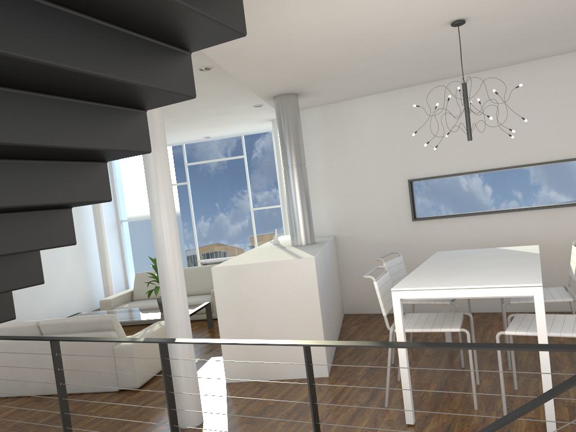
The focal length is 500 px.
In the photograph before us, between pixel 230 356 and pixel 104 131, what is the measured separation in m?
2.23

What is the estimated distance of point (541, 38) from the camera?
11.9ft

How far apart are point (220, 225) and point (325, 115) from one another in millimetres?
3531

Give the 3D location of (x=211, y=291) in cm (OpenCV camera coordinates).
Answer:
(-89, 72, 579)

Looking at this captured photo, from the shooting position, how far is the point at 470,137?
304 cm

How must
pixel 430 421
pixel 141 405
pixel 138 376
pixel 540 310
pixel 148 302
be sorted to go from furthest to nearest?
1. pixel 148 302
2. pixel 138 376
3. pixel 141 405
4. pixel 430 421
5. pixel 540 310

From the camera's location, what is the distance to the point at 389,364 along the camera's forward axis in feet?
9.29

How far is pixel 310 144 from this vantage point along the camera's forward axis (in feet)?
17.3

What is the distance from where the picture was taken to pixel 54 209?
6.95 ft

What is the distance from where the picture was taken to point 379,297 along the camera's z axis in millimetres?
2843

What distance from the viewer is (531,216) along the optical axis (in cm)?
442

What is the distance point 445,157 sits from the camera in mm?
4687

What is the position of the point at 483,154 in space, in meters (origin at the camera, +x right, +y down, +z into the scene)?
(1.78, -0.68, 4.54)

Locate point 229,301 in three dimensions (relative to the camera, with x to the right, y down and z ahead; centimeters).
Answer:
(-42, 51, 356)

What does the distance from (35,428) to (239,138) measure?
18.4 feet

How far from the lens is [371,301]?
5.15 metres

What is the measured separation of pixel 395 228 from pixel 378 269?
1.51 ft

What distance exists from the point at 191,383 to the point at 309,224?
199 cm

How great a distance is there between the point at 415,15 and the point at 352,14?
401 mm

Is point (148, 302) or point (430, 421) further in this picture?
point (148, 302)

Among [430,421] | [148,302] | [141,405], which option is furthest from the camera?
[148,302]

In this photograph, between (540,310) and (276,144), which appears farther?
(276,144)

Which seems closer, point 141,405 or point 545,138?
point 141,405
